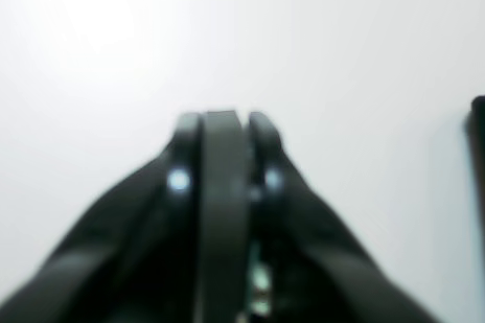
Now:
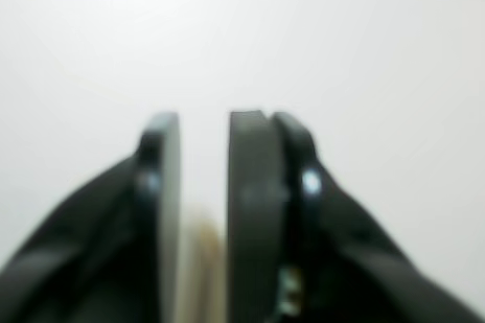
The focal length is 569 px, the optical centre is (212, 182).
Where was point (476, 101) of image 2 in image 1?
[322, 109]
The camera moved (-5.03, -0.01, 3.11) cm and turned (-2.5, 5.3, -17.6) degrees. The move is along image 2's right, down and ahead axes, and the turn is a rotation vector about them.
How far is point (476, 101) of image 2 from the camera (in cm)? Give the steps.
Same point in image 1: (322, 109)
Lens distortion: small
With the camera's turn undone = (322, 109) rotated by (2.5, -5.3, 17.6) degrees = (290, 114)
Shift in x = 290 - 476 = -186 px
Pixels from centre = 290 - 212 = 78 px
Depth = (focal length * move right - pixels from centre * move ahead) / shift = (569 * (-5.03) - 78 * 3.11) / (-186) = (-2862.07 - 242.58) / (-186) = -3104.65 / (-186) = 16.7 cm
